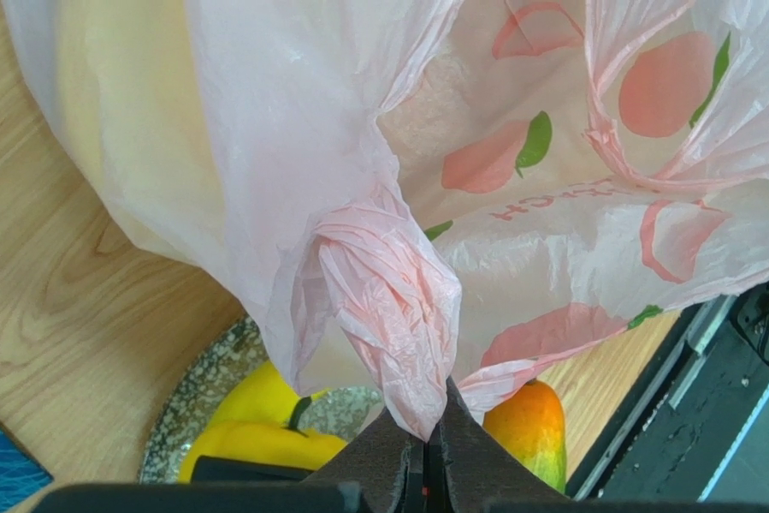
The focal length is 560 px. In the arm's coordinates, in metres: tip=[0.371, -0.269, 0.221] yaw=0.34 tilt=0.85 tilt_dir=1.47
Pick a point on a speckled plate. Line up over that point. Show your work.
Speckled plate: pixel (230, 358)
Spot straight below the gripper: (281, 306)
Error right in the picture ≈ -0.031 m
Error up in the picture ≈ -0.027 m
Picture right, in the arm's axes = (cos(yaw), sin(yaw)) = (cos(0.34), sin(0.34)) = (0.943, 0.333)
Picture up, in the arm's axes = (-sin(yaw), cos(yaw)) = (-0.333, 0.943)
Move = error right × picture right + error up × picture up = -0.031 × (0.943, 0.333) + (-0.027) × (-0.333, 0.943) = (-0.020, -0.036) m
Target = tip + move = (0.371, -0.269) + (-0.020, -0.036) = (0.351, -0.305) m
Length of the move = √((-0.020)² + (-0.036)²) = 0.041 m
Lined up before moving (within 0.02 m)? 0.041 ≥ 0.02, so no
